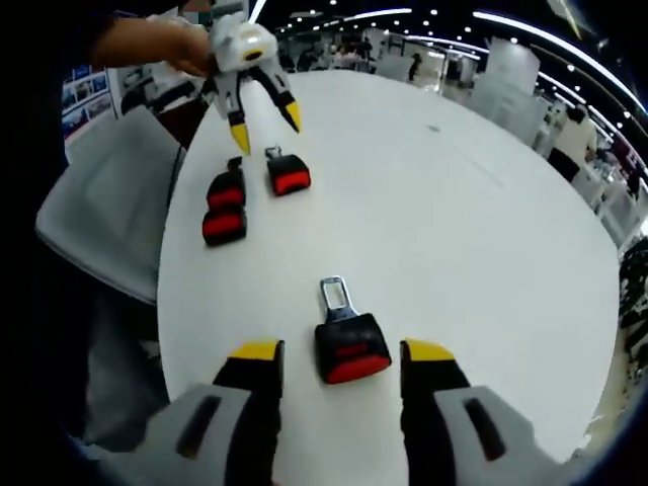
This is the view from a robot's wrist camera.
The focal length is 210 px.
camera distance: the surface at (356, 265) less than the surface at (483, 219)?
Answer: yes
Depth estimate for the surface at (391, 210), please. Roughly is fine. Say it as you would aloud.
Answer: two hundred sixty millimetres
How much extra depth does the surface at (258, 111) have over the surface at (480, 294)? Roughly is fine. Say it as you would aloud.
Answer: three hundred seventy-seven millimetres
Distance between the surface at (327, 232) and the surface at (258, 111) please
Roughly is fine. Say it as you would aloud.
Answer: five hundred seventy-nine millimetres
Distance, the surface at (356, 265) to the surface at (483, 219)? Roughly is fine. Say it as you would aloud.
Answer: two hundred twelve millimetres
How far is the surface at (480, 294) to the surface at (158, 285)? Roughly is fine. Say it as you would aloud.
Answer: three hundred seventy millimetres
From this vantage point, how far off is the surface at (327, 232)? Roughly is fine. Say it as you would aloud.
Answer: two hundred thirty-seven millimetres
